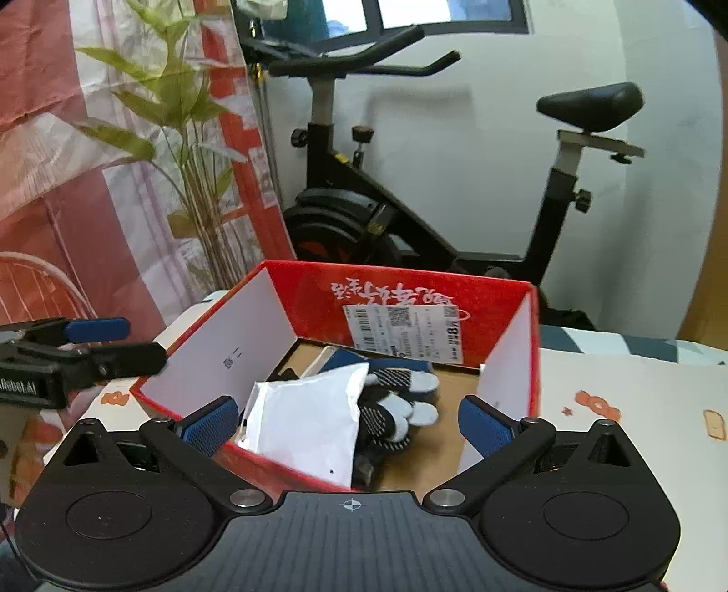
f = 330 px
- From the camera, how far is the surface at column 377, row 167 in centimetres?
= 103.0
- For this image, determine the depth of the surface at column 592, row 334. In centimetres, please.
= 39.5
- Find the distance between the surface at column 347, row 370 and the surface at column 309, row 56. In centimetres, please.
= 82.6
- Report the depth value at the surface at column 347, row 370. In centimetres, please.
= 27.9
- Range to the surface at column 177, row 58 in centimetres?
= 43.2
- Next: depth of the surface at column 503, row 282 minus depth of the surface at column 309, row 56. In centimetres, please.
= -38.7
